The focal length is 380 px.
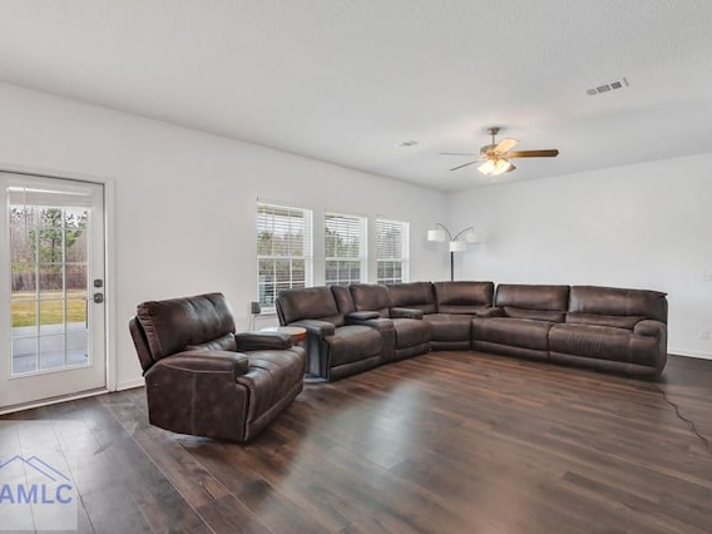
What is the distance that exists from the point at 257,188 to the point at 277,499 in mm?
3809

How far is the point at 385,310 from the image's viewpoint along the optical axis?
19.1ft

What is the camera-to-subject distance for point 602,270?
6063 mm

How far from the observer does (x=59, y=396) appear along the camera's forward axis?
363 cm

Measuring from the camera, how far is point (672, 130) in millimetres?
4255

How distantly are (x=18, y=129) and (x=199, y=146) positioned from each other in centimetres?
157

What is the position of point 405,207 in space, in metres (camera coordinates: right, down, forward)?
(0.94, -1.12, 7.19)

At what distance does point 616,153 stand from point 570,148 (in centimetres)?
77

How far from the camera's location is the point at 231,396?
2.69m

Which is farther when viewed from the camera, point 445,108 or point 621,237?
point 621,237

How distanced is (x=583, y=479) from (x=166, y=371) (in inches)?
111

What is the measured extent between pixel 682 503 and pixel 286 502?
6.89 feet

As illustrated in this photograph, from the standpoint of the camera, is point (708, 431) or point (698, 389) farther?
point (698, 389)

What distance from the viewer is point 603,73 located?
296 cm

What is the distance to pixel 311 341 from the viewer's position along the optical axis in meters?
4.29

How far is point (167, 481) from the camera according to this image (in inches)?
88.8

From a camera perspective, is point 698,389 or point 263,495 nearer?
point 263,495

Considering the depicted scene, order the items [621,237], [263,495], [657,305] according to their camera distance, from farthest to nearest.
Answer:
[621,237], [657,305], [263,495]

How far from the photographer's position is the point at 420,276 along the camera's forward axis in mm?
7483

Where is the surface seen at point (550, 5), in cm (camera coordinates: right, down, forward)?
(114, -152, 220)

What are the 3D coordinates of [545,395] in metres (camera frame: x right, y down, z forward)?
(1.86, 1.25, 3.68)

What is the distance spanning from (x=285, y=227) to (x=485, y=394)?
3382 millimetres

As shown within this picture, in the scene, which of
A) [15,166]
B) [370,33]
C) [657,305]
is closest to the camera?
[370,33]
